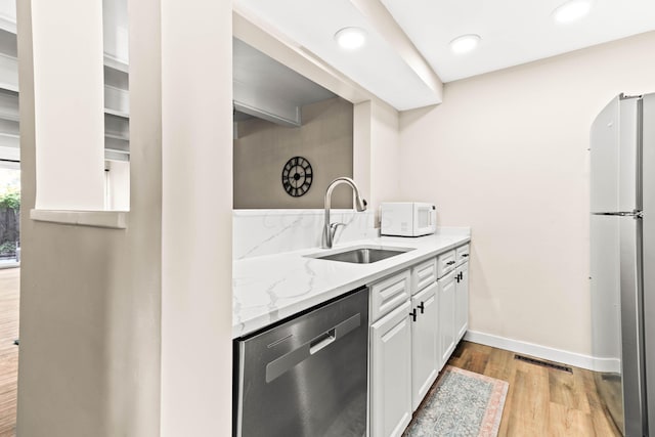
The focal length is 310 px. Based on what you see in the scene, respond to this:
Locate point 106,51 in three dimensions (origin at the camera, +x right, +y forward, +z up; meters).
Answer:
(-1.56, 2.20, 1.18)

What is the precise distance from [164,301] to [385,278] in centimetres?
92

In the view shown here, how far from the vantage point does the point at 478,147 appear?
8.62 feet

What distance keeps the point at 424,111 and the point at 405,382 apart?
92.7 inches

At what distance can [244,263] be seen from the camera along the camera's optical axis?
4.94 feet

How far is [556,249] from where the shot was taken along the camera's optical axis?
2.33 meters

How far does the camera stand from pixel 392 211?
8.45ft

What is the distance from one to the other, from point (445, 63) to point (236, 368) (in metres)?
2.60

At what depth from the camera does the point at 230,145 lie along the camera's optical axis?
2.00ft

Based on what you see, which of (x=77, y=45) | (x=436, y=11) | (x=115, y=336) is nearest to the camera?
(x=115, y=336)

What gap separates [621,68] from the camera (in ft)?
6.89

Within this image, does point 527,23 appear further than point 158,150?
Yes

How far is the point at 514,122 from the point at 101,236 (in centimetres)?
279

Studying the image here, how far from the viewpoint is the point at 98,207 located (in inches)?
39.8

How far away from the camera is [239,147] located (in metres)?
4.29

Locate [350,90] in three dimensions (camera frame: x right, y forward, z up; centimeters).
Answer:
(18, 242, 100)

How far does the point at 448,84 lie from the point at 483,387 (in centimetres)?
240

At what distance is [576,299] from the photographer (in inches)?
89.0

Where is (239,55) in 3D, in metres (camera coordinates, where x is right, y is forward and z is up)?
(-0.68, 2.40, 1.26)

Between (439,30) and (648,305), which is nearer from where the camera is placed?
(648,305)

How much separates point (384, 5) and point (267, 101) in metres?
1.65

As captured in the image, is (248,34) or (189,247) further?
(248,34)

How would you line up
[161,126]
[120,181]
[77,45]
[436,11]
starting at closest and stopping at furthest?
[161,126] < [77,45] < [436,11] < [120,181]
